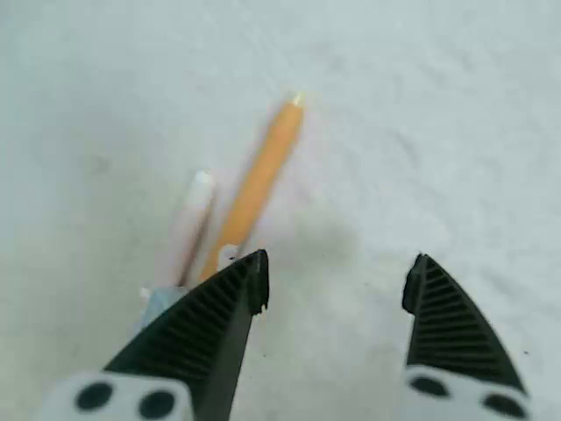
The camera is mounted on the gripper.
The spot at pixel <536, 299> or the spot at pixel <10, 303>, which one's closer? The spot at pixel <536, 299>.
From where this photo was taken, how far away is the orange pen at pixel <259, 180>? 17 cm.
How distant is the orange pen at pixel <259, 180> from the spot at pixel <10, 303>? 16 cm.
Estimate how far the spot at pixel <536, 299> lies from the spot at pixel <495, 255> in the physical scene. 2 cm.
What distance separates the spot at pixel <199, 19> from the camera? 17 cm.
How much distance separates the camera from the spot at pixel <217, 19>? 17 cm.
what depth is the spot at pixel <215, 161> at 18 cm.
